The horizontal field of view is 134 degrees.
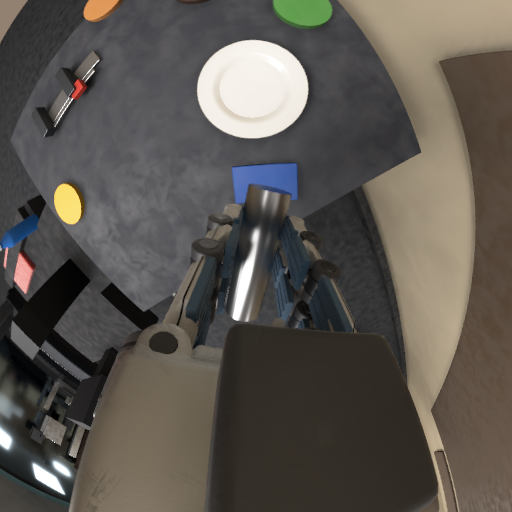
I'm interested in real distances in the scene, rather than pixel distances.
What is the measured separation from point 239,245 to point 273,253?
0.085 feet

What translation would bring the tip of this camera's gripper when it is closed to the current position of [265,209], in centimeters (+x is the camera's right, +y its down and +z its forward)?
(0.4, -2.8, -0.8)

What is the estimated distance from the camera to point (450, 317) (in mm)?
566

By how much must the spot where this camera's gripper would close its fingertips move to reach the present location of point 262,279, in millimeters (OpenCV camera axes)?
(3, 21, 17)

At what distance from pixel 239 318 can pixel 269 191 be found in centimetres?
10.7

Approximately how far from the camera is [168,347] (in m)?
0.048

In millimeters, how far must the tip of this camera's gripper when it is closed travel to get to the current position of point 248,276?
24

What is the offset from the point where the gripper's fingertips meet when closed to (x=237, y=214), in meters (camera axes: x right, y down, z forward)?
(-0.014, -0.023, -0.014)

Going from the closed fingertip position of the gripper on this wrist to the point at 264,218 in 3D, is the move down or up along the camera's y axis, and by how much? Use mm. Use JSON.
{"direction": "up", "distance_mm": 22}

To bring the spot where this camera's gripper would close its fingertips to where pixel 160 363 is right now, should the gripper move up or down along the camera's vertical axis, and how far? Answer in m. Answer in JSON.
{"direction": "down", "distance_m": 0.027}

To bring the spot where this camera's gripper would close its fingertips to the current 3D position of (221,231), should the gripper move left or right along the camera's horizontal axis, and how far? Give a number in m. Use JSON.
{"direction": "left", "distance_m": 0.020}

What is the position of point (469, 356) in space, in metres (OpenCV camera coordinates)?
(0.718, 0.338, 0.423)

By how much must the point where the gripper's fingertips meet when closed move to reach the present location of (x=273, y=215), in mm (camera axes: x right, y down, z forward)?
(10, -24, -5)

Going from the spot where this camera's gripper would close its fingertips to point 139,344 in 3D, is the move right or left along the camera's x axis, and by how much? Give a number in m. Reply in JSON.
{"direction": "left", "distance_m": 0.032}

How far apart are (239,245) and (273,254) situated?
0.026 m

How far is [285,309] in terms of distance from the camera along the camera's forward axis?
0.400 feet

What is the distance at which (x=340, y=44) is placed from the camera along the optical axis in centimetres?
20.3

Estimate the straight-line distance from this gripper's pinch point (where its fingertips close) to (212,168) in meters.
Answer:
0.226

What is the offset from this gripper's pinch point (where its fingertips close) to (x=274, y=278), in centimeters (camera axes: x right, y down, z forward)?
(1.2, 1.9, 1.0)

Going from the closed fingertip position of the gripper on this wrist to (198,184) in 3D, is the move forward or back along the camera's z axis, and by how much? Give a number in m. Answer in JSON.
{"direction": "forward", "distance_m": 0.181}
